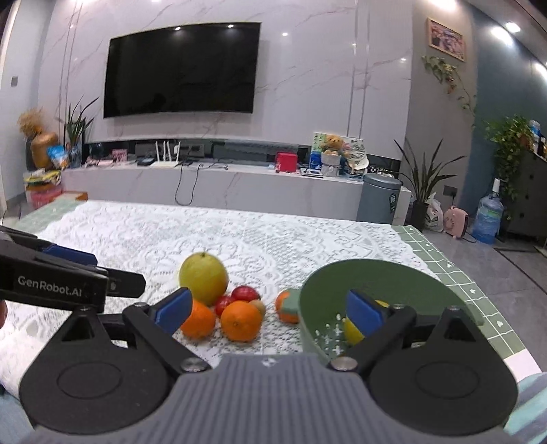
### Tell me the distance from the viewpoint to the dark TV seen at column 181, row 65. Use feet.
4.8 ft

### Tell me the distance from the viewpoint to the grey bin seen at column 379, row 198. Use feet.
4.7 ft

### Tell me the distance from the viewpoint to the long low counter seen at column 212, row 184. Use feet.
5.4 ft

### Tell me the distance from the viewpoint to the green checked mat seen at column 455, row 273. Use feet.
1.4 ft

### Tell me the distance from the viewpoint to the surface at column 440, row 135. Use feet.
5.6 ft

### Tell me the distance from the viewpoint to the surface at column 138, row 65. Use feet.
4.7 ft

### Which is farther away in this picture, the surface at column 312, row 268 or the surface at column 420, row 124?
the surface at column 420, row 124

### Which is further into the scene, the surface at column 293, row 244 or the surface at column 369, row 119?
the surface at column 369, row 119

